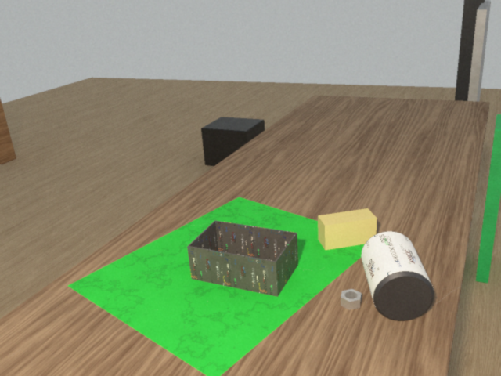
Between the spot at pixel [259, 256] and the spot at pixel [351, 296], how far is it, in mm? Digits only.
172

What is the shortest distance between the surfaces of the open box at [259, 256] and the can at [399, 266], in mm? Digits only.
97

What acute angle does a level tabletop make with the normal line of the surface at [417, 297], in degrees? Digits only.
0

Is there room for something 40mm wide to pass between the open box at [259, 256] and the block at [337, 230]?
yes

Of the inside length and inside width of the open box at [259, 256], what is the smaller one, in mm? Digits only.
83

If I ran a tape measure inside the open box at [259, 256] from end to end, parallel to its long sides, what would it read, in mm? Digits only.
135

